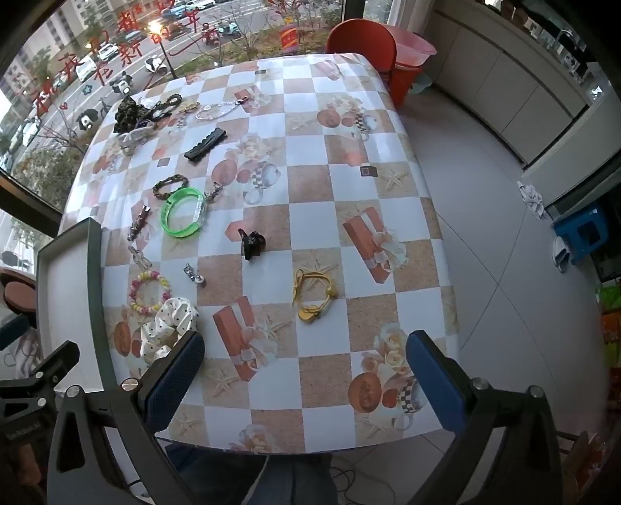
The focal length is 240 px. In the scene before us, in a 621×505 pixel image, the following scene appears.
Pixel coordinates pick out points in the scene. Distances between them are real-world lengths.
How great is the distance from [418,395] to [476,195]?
116.8 centimetres

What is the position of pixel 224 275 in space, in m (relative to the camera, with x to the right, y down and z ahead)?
(-0.103, 0.014, 0.294)

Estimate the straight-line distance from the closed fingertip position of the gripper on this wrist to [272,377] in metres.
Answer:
0.169

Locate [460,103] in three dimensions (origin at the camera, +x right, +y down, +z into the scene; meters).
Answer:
(1.162, -1.204, 1.185)

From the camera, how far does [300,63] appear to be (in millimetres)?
422

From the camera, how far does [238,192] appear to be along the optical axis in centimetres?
32.5

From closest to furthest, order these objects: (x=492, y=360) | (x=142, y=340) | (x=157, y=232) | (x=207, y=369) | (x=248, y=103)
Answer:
(x=142, y=340) → (x=207, y=369) → (x=157, y=232) → (x=248, y=103) → (x=492, y=360)

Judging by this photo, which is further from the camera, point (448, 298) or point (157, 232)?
point (157, 232)

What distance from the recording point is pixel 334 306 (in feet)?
0.930

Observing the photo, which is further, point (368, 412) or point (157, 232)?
point (157, 232)

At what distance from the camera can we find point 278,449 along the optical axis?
233 millimetres

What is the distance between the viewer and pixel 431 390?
0.256 feet

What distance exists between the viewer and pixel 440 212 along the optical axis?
0.939 metres

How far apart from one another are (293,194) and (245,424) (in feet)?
1.026

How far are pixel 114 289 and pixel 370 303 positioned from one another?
38.2 centimetres

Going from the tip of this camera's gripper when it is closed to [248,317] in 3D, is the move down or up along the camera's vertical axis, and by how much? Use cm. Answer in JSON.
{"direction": "down", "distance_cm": 2.7}

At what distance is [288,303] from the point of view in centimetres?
28.5

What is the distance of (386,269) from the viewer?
0.958 feet

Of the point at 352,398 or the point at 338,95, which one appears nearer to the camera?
the point at 352,398

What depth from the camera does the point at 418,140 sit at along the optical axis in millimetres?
1052

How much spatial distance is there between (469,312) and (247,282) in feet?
3.119

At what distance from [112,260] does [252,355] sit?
0.916 ft

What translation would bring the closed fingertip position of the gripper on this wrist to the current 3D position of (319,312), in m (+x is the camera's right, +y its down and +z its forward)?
(0.017, 0.021, 0.151)

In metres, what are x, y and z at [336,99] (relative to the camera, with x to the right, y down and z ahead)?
(0.063, -0.321, 0.378)

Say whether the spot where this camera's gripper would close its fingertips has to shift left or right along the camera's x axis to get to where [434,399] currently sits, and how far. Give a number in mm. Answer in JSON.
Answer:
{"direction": "right", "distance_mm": 52}

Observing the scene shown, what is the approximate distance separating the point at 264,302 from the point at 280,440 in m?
0.181

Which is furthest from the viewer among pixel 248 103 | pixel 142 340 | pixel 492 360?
pixel 492 360
